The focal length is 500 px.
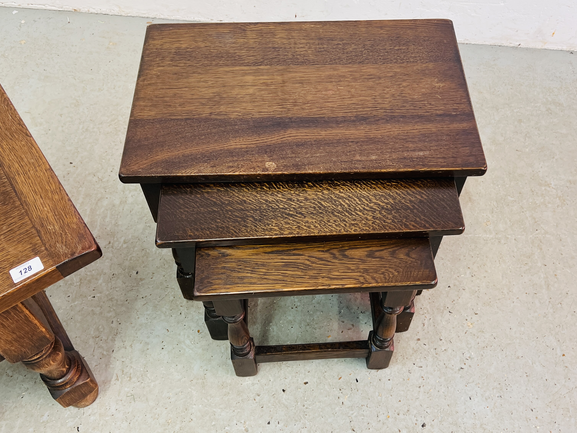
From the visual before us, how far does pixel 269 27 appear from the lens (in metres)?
1.33

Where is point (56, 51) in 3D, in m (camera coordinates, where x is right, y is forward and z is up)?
(-1.01, 2.23, 0.72)

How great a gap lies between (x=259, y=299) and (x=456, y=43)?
92cm

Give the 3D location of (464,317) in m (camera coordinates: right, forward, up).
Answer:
(0.53, 1.49, -0.31)

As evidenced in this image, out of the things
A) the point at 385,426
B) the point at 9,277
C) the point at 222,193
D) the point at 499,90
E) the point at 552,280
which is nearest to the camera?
the point at 9,277

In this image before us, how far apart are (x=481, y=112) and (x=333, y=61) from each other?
1.01 metres

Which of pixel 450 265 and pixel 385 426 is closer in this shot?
pixel 385 426

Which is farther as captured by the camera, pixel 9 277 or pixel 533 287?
pixel 533 287

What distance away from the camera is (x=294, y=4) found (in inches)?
88.1

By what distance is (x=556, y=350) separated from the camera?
4.67ft

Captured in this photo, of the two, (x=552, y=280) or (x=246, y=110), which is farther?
(x=552, y=280)

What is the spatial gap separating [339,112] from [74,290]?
1010mm

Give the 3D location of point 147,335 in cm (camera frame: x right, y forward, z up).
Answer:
(-41, 149, -35)

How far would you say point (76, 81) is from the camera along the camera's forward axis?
2104 mm

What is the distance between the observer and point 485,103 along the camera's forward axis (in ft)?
6.64

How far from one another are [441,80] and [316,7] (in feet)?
4.06

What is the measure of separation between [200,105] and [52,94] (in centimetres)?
120

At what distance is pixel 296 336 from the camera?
1479mm

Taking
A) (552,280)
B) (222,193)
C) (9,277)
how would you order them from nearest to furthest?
(9,277), (222,193), (552,280)

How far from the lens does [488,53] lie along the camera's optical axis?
87.4 inches

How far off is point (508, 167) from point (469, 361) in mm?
785

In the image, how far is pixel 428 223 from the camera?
3.41ft

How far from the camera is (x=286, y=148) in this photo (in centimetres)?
108
